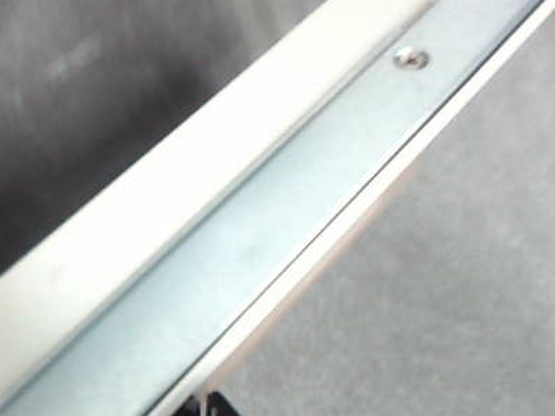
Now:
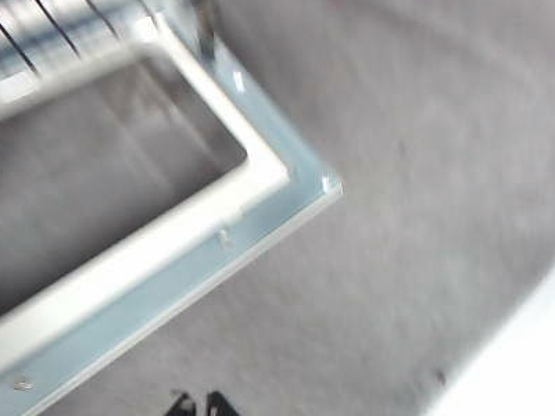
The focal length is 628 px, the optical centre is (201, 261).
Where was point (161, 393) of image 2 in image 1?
out of view
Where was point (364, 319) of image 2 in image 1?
[522, 275]
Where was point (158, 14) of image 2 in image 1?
out of view
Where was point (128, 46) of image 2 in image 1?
out of view
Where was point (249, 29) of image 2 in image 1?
out of view
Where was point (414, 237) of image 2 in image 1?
out of view
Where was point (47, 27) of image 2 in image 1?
out of view
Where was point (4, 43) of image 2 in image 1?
out of view
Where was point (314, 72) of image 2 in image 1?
out of view
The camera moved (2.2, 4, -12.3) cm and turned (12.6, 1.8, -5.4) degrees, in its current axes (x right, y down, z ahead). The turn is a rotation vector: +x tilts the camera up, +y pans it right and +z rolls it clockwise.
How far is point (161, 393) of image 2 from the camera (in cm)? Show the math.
Same point in image 1: out of view, so can't triangulate
Depth: about 32.0 cm
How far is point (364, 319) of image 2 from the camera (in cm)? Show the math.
Same point in image 1: (522, 275)
Lens distortion: small
Without the rotation = (522, 275) rotated by (-12.6, -1.8, 5.4) degrees = (499, 445)
Parallax in x = 499 - 364 = 135 px
Pixels from centre = 499 - 201 = 298 px
Depth = (focal length * move right - pixels from centre * move ahead) / parallax = (628 * 2.2 - 298 * (-12.3)) / 135 = (1381.6 - (-3665.4)) / 135 = 5047 / 135 = 37.4 cm
